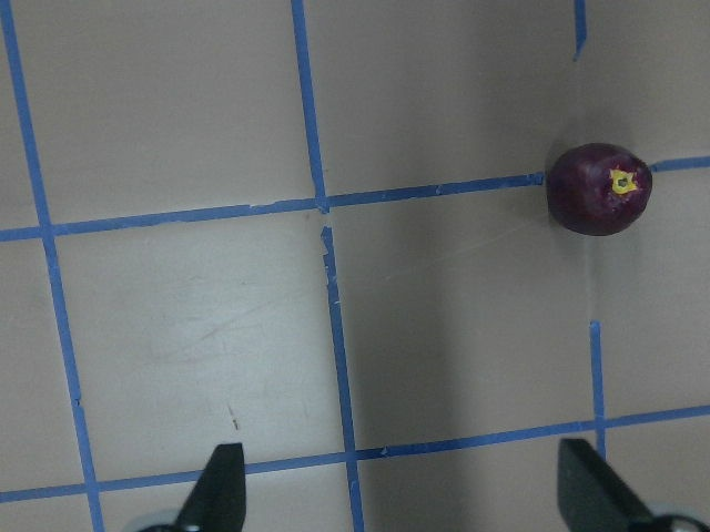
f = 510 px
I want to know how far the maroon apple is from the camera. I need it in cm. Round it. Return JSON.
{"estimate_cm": 39}

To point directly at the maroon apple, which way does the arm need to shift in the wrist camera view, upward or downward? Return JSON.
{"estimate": "up"}

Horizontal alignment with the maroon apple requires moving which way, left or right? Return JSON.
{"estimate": "right"}

